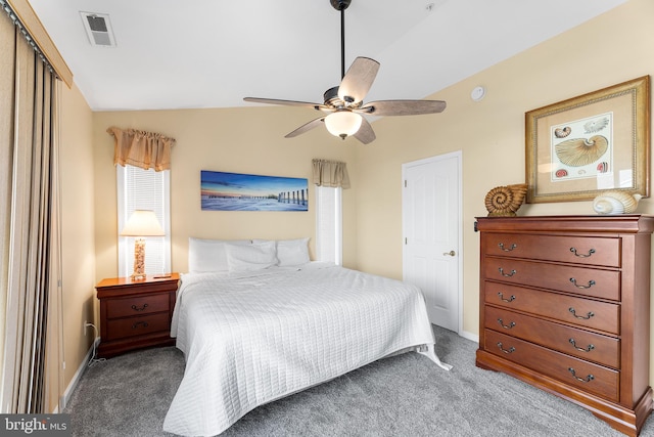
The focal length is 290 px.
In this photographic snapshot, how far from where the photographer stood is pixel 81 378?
7.57 ft

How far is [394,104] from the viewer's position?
6.30 ft

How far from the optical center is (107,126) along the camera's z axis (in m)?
3.09

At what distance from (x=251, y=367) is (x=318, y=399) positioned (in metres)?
0.63

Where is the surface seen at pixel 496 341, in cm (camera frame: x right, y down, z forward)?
(139, 101, 238)

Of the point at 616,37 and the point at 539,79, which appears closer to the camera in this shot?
the point at 616,37

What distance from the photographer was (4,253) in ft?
4.12

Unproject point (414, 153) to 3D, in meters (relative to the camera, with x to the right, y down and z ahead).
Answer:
(1.12, -0.84, 3.72)

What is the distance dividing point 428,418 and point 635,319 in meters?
1.37

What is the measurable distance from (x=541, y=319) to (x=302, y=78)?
9.98ft

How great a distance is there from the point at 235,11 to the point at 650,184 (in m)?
3.01

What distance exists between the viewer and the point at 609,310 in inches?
70.6

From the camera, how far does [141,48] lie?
2.16 m

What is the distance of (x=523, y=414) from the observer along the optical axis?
1.88m

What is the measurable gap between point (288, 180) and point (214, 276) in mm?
1686

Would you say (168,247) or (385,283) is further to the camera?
(168,247)

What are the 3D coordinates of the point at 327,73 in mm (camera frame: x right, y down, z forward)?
(5, -1519, 3027)

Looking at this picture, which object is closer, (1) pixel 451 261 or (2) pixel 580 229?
(2) pixel 580 229

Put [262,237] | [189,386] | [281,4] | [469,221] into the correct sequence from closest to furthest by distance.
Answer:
[189,386], [281,4], [469,221], [262,237]

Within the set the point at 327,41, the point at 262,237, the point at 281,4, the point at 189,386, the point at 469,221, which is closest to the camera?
the point at 189,386

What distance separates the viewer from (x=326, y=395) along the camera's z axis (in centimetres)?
209

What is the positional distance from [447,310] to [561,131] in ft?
6.93

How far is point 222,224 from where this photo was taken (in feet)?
12.1
